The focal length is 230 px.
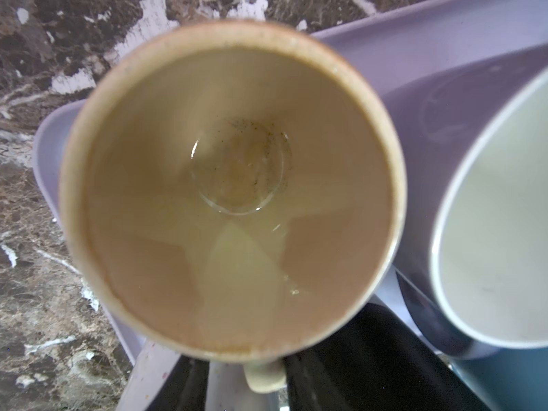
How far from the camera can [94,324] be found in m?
0.163

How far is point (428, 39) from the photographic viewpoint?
13.4cm

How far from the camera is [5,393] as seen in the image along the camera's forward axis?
17.1 centimetres

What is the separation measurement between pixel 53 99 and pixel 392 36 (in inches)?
7.38

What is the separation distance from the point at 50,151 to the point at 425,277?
7.09 inches

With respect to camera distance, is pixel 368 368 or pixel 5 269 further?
pixel 5 269

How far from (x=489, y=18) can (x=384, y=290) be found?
0.161 meters

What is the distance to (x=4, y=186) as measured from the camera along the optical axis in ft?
0.405

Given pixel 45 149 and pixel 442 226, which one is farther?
pixel 45 149

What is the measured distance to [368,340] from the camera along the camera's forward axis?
12.4 centimetres

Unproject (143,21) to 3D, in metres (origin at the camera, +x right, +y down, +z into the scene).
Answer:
(-0.068, -0.090, 0.112)

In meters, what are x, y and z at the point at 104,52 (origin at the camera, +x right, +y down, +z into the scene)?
(-0.091, -0.077, 0.113)

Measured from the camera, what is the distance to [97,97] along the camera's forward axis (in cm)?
4.5

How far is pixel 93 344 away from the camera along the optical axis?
16.8 centimetres

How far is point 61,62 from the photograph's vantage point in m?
0.111

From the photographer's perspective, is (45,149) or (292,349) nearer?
(292,349)

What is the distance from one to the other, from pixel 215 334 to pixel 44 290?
173mm
